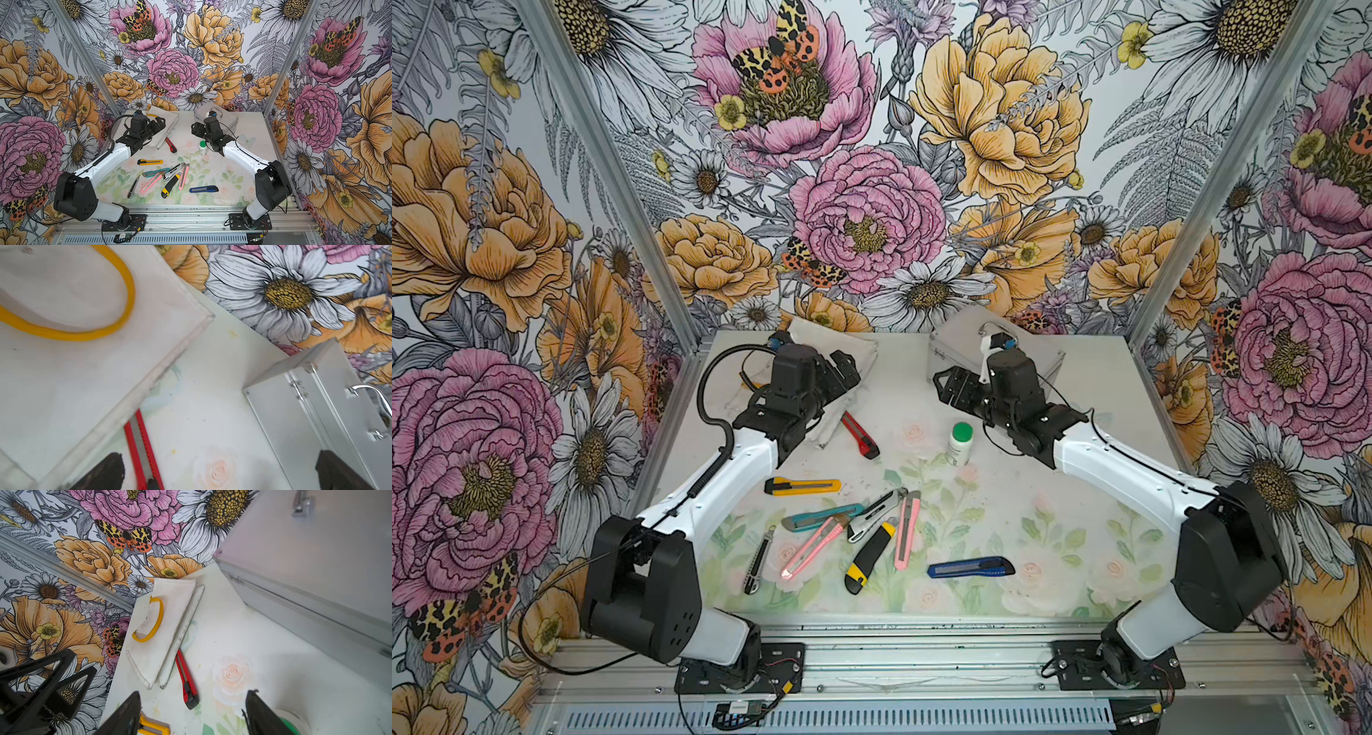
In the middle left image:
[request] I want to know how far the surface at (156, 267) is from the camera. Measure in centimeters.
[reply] 36.9
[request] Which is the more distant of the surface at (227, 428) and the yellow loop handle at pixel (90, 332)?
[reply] surface at (227, 428)
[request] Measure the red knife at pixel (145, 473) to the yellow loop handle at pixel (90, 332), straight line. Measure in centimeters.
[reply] 18.6
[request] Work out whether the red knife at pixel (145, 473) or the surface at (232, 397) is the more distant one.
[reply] surface at (232, 397)
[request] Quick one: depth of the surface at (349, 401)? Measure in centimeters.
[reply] 32.2
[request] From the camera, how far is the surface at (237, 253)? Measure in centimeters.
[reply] 36.0
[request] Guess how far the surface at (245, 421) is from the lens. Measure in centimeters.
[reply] 39.9
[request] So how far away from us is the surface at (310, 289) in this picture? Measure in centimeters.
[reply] 38.2
